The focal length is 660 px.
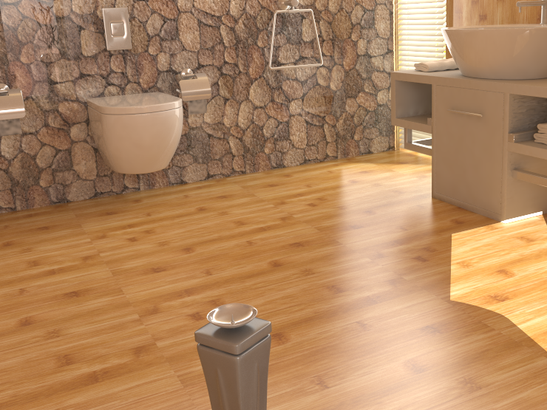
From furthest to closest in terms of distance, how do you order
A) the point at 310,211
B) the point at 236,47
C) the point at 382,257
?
the point at 236,47 → the point at 310,211 → the point at 382,257

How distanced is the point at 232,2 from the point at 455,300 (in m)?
2.13

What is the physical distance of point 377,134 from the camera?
4.00 m

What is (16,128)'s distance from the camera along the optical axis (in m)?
3.02

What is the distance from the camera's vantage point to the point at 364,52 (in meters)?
3.83

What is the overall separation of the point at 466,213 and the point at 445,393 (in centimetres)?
141

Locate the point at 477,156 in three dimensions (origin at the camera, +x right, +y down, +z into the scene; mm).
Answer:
(861, -202, 2711)

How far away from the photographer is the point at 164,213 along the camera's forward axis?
3078 millimetres

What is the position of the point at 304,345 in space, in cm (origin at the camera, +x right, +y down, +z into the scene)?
(9, 38, 179)

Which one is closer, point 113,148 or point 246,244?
point 246,244

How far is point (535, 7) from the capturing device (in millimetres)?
2902

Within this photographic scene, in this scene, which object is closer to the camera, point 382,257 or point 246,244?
point 382,257

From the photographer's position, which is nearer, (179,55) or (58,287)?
(58,287)

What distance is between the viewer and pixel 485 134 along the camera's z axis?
2646mm

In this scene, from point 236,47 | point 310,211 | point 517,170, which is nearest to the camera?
point 517,170

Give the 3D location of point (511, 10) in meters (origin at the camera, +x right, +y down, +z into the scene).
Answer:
(1.14, -0.93, 3.04)

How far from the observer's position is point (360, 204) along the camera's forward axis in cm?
302

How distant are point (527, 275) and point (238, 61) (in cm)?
200

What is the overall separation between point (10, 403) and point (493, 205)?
6.31 ft

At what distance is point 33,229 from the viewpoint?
2960mm

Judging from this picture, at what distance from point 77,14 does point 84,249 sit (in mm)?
1193

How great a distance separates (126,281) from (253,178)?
143 cm

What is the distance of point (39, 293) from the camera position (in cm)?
226
